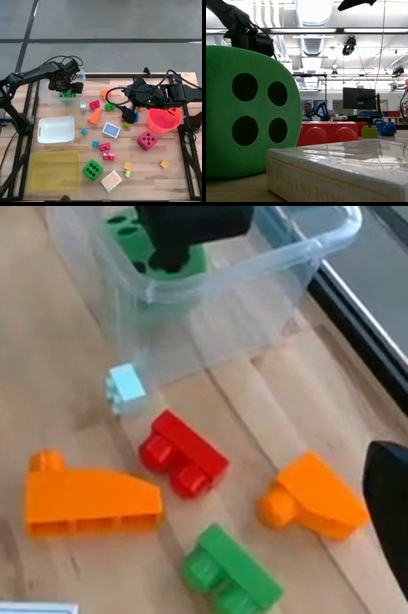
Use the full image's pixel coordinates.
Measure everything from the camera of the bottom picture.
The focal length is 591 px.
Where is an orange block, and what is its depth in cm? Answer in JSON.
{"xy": [89, 495], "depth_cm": 41.0}
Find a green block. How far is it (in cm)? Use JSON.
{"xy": [230, 571], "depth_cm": 38.8}
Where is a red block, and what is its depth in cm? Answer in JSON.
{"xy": [177, 454], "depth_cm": 44.0}
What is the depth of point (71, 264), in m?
0.55
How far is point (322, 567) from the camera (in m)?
0.42
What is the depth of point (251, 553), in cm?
42.5
